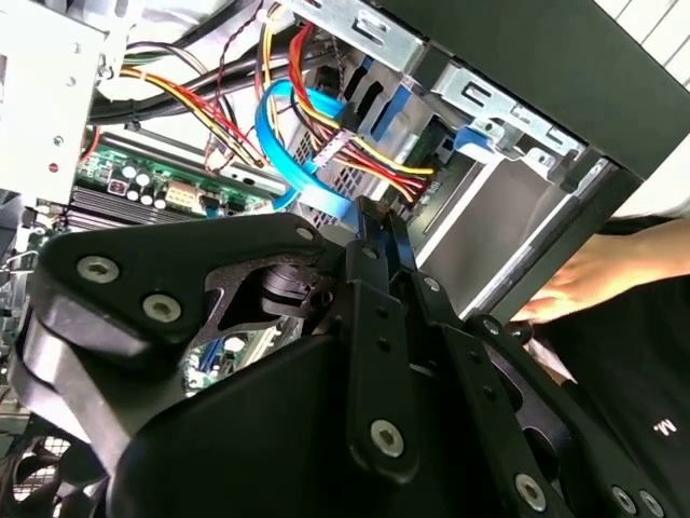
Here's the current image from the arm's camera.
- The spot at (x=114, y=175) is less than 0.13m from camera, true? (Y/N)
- N
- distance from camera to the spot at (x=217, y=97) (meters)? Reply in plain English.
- The spot at (x=217, y=97) lies at roughly 0.228m from the camera.
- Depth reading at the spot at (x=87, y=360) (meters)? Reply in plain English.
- The distance between the camera and the spot at (x=87, y=360) comes out to 0.067m.
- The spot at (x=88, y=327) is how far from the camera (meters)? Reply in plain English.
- Seen from the camera, the spot at (x=88, y=327) lies at a depth of 0.066m.
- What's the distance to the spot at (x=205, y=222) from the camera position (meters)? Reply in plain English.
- In this image, the depth of the spot at (x=205, y=222) is roughly 0.096m.
